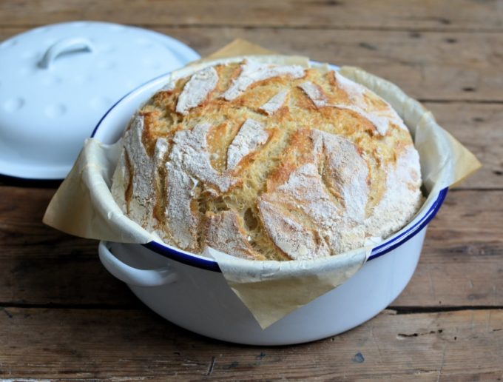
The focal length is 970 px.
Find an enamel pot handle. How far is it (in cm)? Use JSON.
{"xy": [134, 272], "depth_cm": 66.0}
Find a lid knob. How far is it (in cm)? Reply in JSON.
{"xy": [64, 49], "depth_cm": 86.3}
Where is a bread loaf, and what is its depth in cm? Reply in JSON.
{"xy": [267, 163], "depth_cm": 68.9}
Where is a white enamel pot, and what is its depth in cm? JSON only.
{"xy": [217, 302], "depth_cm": 66.2}
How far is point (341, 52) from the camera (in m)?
1.069
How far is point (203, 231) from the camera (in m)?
0.669
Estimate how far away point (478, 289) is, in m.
0.755
